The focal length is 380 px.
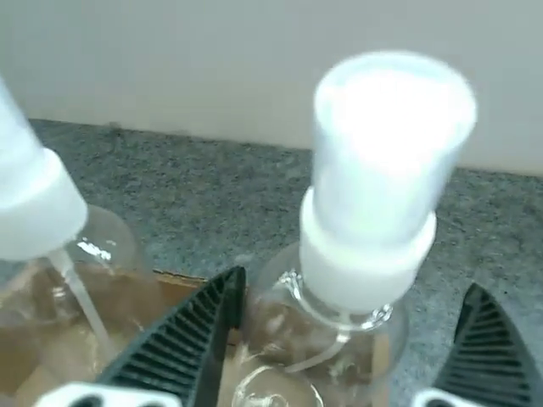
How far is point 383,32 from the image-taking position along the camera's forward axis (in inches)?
9.15

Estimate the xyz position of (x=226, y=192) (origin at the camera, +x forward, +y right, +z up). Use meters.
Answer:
(0.262, -0.038, 0.008)

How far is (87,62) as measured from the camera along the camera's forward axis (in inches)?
11.45

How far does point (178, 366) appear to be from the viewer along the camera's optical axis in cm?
8.3

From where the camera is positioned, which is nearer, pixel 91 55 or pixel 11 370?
pixel 11 370

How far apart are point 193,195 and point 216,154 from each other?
0.159ft

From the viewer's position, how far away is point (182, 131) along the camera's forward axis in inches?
12.40

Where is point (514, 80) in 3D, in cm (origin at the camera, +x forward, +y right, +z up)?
(23.4, 14.2, 7.5)

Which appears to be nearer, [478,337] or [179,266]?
[478,337]

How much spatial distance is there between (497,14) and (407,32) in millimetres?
48

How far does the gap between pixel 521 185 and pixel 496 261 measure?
0.252 feet

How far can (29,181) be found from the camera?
0.08 meters

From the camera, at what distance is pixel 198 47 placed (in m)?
0.27

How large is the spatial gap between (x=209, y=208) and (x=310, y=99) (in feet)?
0.34

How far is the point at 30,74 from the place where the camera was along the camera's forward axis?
0.31 m

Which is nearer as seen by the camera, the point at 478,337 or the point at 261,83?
the point at 478,337

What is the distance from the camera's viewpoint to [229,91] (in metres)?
0.28

